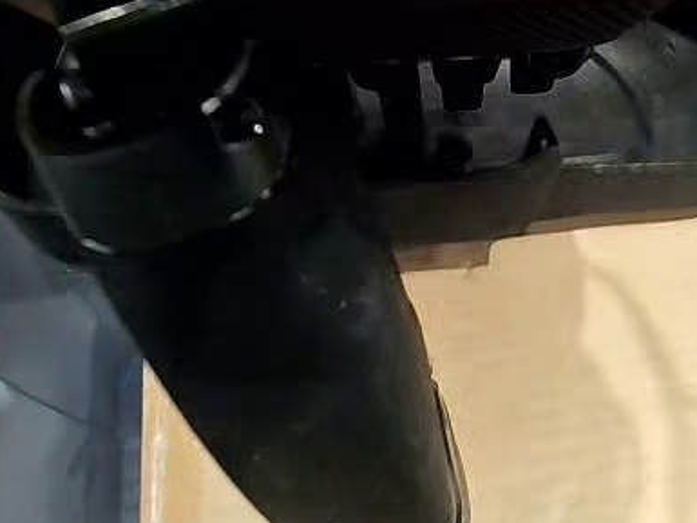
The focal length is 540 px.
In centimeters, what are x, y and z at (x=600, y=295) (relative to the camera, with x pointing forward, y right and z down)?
(16.2, 7.8, 1.1)

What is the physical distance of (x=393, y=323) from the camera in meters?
0.07

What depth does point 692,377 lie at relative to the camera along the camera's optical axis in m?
0.15

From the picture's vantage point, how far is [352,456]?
0.07 metres

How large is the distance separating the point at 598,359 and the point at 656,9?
0.12 m

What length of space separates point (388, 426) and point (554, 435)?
0.09 metres

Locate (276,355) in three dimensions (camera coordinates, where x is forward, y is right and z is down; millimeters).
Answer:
(64, -8, 11)

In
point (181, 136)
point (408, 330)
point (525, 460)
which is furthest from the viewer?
point (525, 460)

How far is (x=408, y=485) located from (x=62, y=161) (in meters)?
0.06

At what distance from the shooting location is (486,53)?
59 millimetres

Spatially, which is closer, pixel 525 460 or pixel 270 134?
pixel 270 134

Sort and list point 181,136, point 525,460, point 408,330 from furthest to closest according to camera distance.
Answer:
point 525,460
point 408,330
point 181,136

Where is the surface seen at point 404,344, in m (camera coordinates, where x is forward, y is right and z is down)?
(0.070, 0.007, 0.011)

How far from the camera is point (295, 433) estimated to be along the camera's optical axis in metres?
0.07

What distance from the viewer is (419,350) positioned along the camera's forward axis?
0.243 ft

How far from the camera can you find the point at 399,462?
0.243 feet

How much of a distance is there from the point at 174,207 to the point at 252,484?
0.131ft

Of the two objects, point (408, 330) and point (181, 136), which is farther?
point (408, 330)

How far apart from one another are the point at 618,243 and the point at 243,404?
15.0 centimetres

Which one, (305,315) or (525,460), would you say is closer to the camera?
(305,315)

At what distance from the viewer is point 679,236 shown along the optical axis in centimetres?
17.7

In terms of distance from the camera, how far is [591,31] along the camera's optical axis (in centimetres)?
5.7
